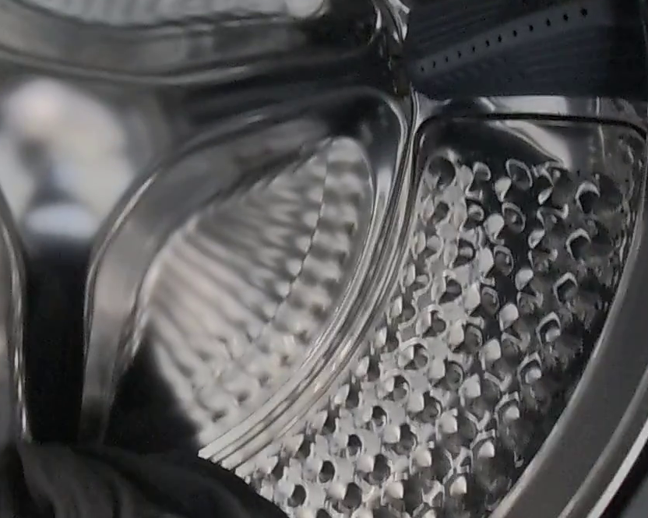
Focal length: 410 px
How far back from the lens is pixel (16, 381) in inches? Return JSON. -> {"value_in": 7.0}
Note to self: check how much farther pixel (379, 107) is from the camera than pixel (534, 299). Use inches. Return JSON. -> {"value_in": 2.2}
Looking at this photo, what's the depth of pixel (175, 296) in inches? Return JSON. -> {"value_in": 9.2}
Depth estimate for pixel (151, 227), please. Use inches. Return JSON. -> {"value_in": 8.3}
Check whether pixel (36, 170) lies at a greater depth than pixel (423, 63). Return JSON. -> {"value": false}
